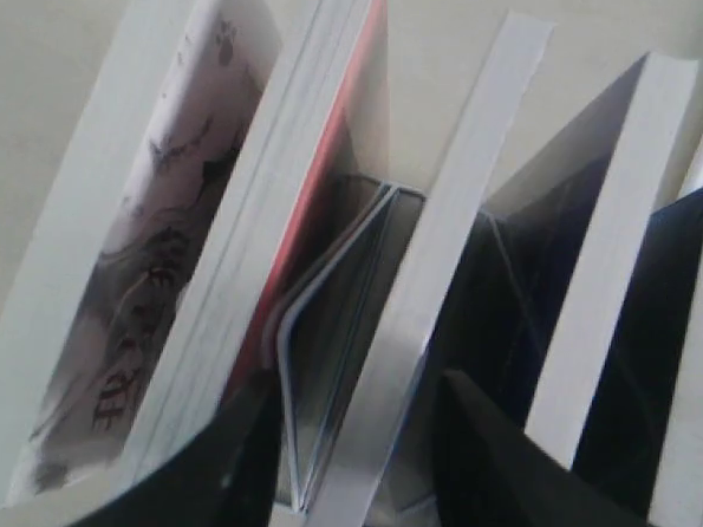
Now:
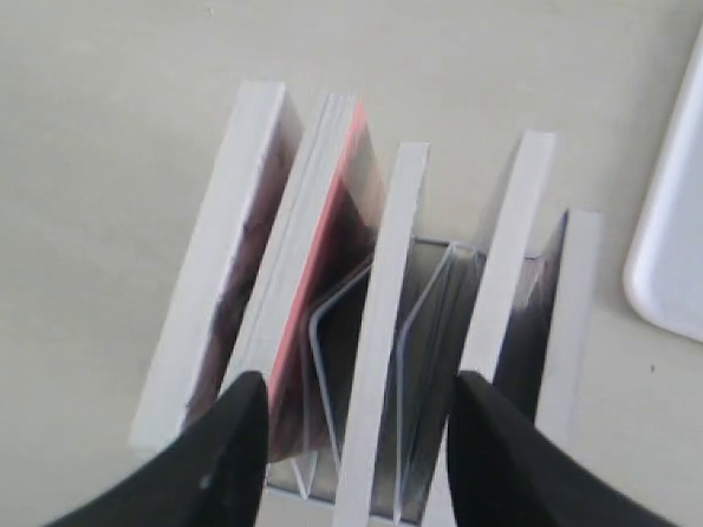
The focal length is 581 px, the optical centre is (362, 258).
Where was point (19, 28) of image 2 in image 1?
out of view
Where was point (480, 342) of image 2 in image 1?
[560, 383]
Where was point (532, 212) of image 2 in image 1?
[656, 183]
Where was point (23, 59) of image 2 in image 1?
out of view
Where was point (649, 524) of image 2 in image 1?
on the gripper
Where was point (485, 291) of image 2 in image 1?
[573, 302]
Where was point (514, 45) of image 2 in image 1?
out of view
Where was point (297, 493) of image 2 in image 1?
hidden
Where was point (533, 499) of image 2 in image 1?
on the gripper
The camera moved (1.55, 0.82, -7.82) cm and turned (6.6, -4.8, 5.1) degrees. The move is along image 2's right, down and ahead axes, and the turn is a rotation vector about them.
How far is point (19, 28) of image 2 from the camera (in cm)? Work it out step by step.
In image 1: out of view, so can't triangulate
Depth by eye ≈ 53.5 cm
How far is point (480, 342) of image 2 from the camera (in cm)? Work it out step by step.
In image 1: (560, 383)
Lens distortion: small
With the camera's turn undone = (560, 383) rotated by (-6.6, 4.8, -5.1) degrees = (638, 439)
Disparity in x = 638 - 480 = 158 px
Pixels from centre = 638 - 362 = 276 px
Depth = (focal length × move right - pixels from centre × move ahead) / disparity = (581 × 1.55 - 276 × (-7.82)) / 158 = (900.55 - (-2158.32)) / 158 = 3058.87 / 158 = 19.4 cm
